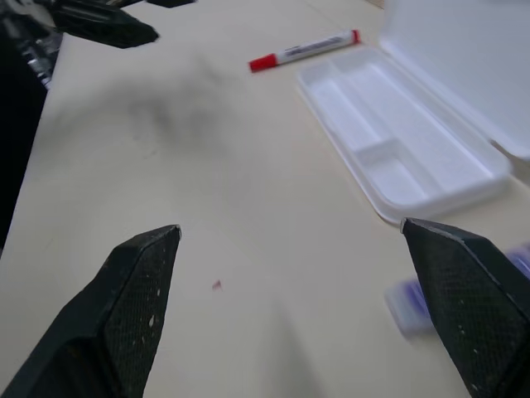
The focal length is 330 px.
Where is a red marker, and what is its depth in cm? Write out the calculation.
Position in the image: (349, 37)
Opposite edges: (250, 66), (358, 35)
Size in pixels = sqrt((358 - 250)^2 + (66 - 35)^2) = 112 px
Real size ≈ 13.2 cm
Distance = focal length * real size / size in pixels = 330 * 13.2 / 112 = 38.9 cm
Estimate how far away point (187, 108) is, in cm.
34.6
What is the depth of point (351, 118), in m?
0.29
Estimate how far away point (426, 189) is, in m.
0.23
